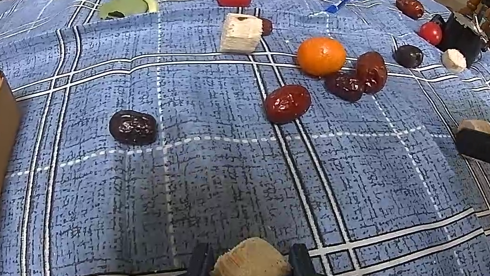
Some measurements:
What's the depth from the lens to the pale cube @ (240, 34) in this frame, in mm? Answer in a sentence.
The pale cube @ (240, 34) is at a depth of 187 mm.

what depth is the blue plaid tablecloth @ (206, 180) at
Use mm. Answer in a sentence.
Along the camera's viewing axis, the blue plaid tablecloth @ (206, 180) is 147 mm out.

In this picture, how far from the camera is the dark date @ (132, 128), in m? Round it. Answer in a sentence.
The estimated depth of the dark date @ (132, 128) from the camera is 0.14 m.

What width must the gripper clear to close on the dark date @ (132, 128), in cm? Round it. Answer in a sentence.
Measured across, the dark date @ (132, 128) comes to 2 cm.

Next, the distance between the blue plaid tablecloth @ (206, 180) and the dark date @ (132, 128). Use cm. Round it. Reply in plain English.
Straight-line distance, the blue plaid tablecloth @ (206, 180) to the dark date @ (132, 128): 5 cm.

